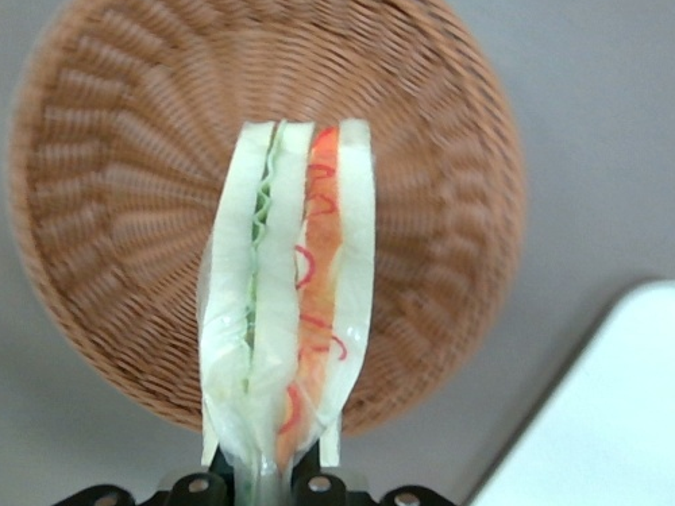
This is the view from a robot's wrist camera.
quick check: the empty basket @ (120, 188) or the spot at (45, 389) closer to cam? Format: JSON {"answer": "empty basket @ (120, 188)"}
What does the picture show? A gripper holds a wrapped sandwich over a round woven basket on a grey surface, with a white object at the lower right.
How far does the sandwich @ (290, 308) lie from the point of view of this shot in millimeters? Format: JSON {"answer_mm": 150}
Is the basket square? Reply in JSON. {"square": false, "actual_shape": "round"}
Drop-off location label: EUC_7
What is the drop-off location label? The drop-off location label is EUC_7.
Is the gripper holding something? Yes, it is.
